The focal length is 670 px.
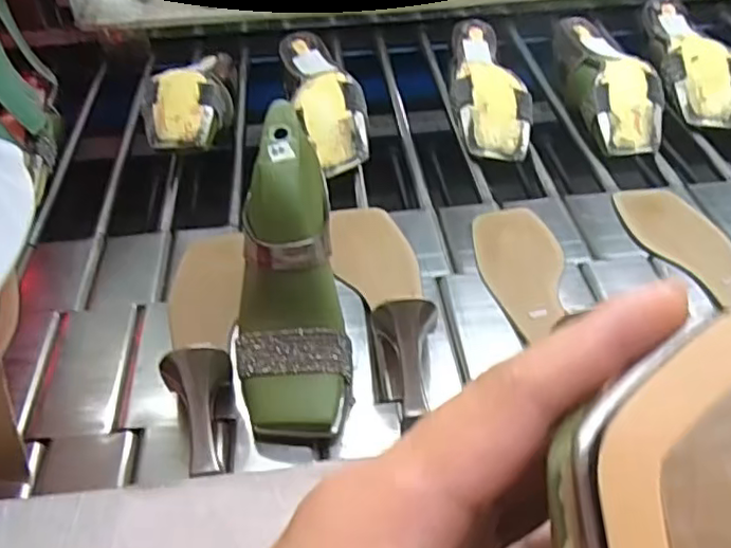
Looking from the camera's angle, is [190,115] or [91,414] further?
[190,115]

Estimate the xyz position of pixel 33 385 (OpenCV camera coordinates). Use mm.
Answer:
(-250, 84, 501)

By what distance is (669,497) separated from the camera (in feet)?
0.418

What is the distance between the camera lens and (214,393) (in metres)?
0.450

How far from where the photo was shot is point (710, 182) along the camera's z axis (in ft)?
2.224

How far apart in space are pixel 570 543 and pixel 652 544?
0.014 metres

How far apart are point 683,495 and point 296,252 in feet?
1.184

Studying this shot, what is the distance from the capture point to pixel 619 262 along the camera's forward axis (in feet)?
1.931

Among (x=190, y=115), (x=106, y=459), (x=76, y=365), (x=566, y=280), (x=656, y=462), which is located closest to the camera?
(x=656, y=462)

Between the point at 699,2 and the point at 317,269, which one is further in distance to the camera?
the point at 699,2

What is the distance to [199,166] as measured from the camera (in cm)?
107.3

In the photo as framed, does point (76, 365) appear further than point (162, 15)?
No

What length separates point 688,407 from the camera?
135 mm

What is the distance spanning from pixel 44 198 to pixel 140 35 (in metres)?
0.336

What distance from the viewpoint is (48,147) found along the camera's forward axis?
0.664m

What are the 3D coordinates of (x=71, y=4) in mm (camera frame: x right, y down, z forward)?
(-397, -363, 897)

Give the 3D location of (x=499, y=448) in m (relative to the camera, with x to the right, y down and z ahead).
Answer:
(0.027, 0.035, 0.135)

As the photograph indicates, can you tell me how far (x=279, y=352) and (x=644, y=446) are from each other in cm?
36.8

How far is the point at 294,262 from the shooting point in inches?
18.45

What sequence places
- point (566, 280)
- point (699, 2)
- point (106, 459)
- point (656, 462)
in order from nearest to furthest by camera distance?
point (656, 462), point (106, 459), point (566, 280), point (699, 2)

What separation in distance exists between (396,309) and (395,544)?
344 millimetres

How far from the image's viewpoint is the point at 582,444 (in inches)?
4.99

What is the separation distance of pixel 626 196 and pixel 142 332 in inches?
18.27
